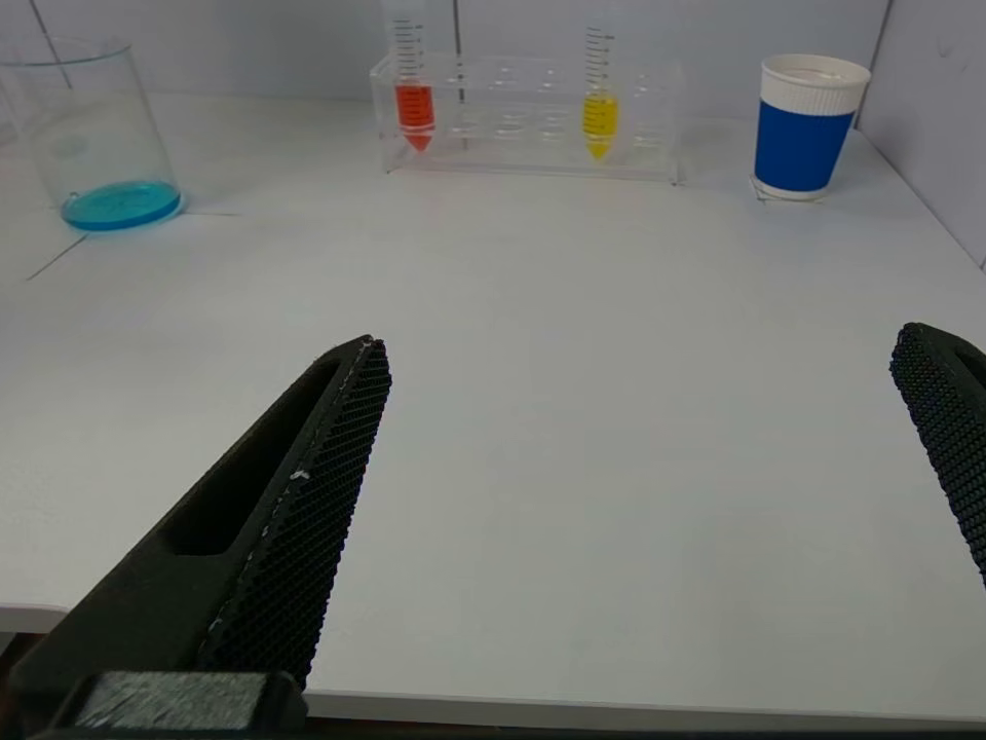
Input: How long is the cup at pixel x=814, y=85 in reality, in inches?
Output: 4.3 inches.
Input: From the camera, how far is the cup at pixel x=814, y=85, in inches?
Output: 17.9 inches.
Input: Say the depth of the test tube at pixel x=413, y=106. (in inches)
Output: 20.2 inches.
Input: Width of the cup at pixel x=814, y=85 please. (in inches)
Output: 2.5 inches.
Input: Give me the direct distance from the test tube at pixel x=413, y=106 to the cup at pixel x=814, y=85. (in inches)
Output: 11.6 inches.
